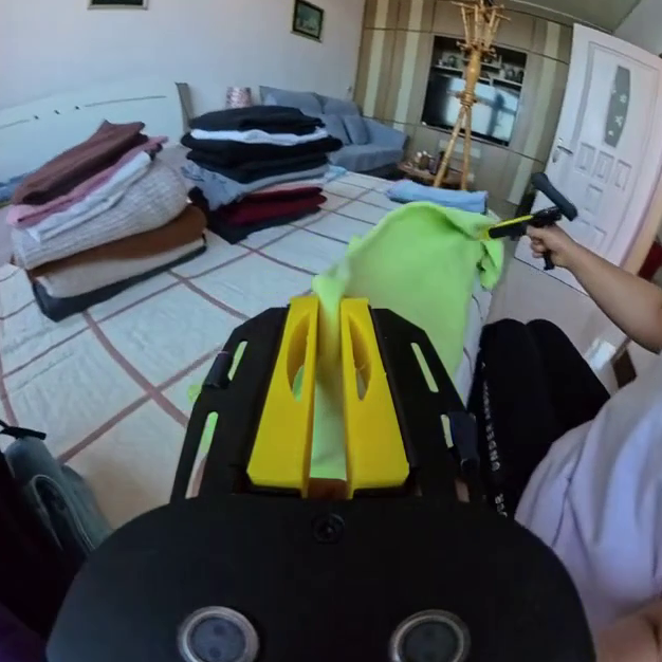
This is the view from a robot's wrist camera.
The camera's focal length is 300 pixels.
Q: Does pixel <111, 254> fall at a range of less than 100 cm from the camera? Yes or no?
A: Yes
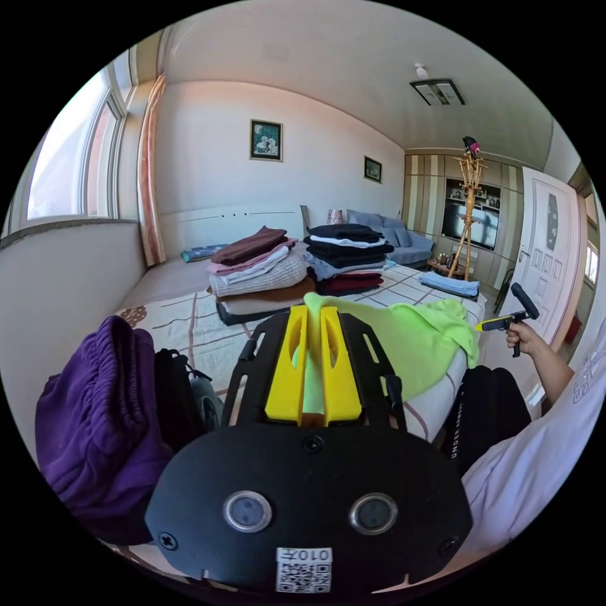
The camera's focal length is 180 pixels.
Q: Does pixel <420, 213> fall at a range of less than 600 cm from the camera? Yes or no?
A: Yes
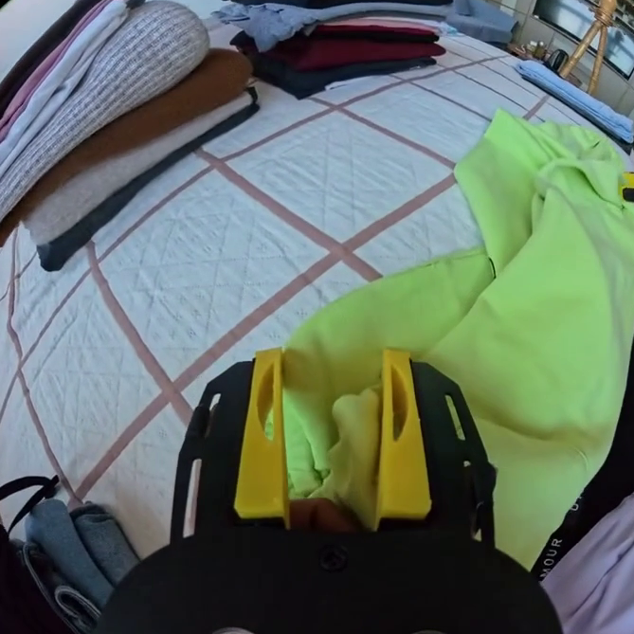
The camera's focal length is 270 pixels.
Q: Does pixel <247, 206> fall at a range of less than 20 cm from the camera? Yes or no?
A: No
